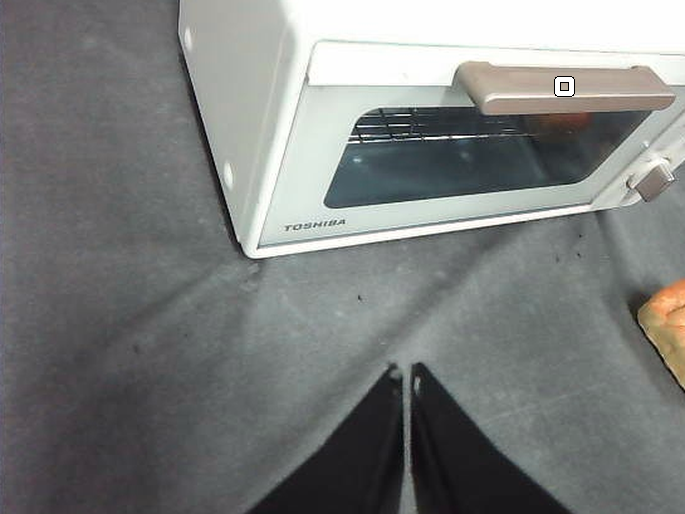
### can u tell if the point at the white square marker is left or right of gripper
Right

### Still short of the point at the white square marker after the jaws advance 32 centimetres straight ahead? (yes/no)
No

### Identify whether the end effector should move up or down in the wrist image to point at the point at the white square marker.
Up

